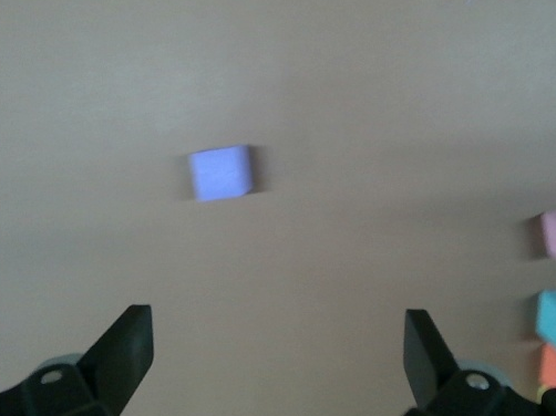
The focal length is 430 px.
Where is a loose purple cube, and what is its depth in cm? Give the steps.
Location: (222, 173)
Edges: (217, 148), (225, 198)
Size in the image = sqrt((225 - 217)^2 + (198 - 148)^2) = 51 px
Physical size ≈ 6.3 cm
Depth = focal length * physical size / size in the image = 430 * 6.3 / 51 = 53.1 cm
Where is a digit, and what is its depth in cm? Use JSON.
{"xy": [446, 382], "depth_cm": 11.0}
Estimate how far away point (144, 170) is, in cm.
59.6
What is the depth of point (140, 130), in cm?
58.9
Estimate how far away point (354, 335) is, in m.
0.62
